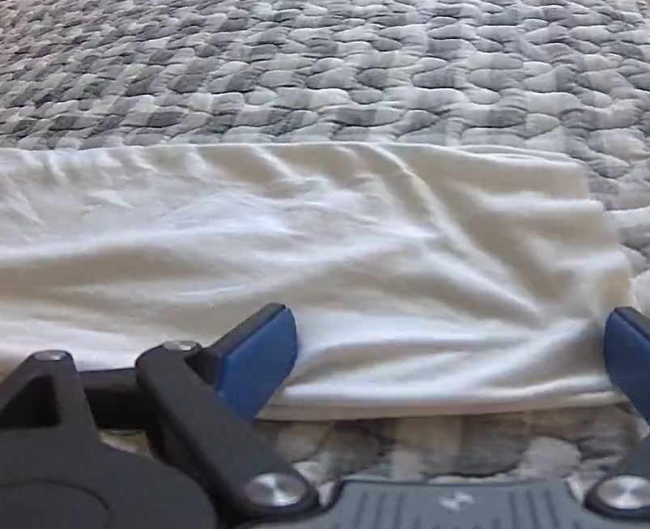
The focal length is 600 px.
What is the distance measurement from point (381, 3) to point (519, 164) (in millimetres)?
182

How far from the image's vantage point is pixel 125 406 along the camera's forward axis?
9.5 cm

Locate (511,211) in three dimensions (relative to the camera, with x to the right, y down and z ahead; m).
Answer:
(0.056, -0.015, 0.175)

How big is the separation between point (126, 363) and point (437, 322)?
87mm

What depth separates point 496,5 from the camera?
0.301 meters

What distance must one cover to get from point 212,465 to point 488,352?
0.097 m

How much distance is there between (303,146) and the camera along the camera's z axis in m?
0.218

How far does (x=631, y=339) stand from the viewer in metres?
0.113

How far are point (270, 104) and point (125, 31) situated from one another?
16.9 cm

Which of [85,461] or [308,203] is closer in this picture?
[85,461]

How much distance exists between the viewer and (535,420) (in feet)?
0.458

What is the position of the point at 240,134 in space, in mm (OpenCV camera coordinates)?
(-36, -53, 247)

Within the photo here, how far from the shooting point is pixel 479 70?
0.254 metres

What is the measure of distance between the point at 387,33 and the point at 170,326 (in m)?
0.195

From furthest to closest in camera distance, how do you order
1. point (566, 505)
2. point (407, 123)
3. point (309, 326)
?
point (407, 123), point (309, 326), point (566, 505)

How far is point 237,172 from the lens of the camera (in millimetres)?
221

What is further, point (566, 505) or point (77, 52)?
point (77, 52)

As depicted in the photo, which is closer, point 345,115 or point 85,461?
point 85,461

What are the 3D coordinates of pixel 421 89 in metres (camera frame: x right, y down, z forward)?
(0.041, -0.075, 0.250)

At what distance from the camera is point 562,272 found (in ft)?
0.520

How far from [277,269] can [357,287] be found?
0.026 metres

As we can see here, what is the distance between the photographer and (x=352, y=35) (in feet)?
0.981

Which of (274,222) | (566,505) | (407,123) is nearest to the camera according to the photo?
(566,505)
